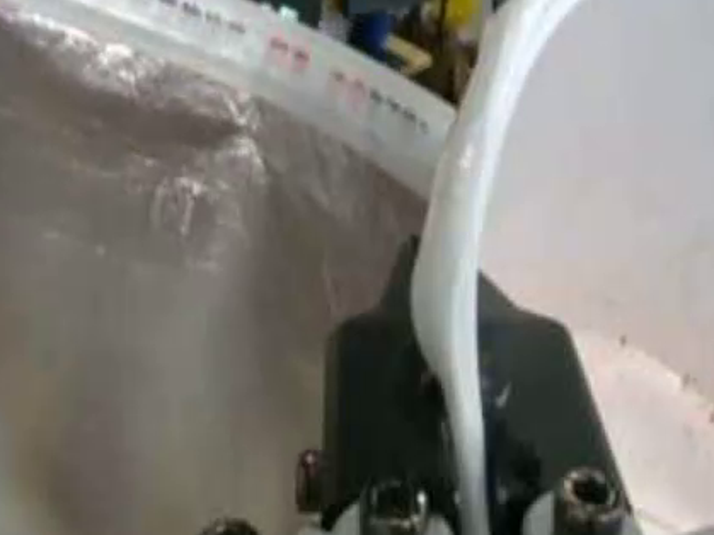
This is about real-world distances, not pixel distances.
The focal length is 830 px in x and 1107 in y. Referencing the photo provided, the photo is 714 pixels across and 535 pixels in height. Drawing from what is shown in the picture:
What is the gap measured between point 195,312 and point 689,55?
25.5 centimetres

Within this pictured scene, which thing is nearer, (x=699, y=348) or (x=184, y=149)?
(x=699, y=348)

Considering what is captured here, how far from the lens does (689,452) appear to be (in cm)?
22.4

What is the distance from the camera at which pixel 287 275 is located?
387 mm

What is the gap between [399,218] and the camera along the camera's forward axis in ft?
1.181

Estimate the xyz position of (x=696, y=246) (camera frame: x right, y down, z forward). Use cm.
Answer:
(8.9, -0.4, 21.8)

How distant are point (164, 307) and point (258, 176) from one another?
64 millimetres

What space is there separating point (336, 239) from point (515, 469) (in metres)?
0.278

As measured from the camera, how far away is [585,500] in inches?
3.75

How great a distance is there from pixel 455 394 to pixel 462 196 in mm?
26

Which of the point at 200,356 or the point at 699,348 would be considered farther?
the point at 200,356

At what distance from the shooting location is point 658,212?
0.213 m

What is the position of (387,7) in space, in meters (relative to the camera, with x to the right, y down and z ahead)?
(0.069, -0.430, 1.846)

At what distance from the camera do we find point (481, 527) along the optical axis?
0.104 m

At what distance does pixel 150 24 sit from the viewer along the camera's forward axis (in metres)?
0.382

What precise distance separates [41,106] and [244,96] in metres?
0.092

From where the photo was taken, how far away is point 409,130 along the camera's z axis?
1.181 ft

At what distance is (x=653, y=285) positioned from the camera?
222mm

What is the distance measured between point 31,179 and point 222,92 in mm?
92

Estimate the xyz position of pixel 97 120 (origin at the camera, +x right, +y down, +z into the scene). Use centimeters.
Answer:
(-11.9, -5.1, 38.4)
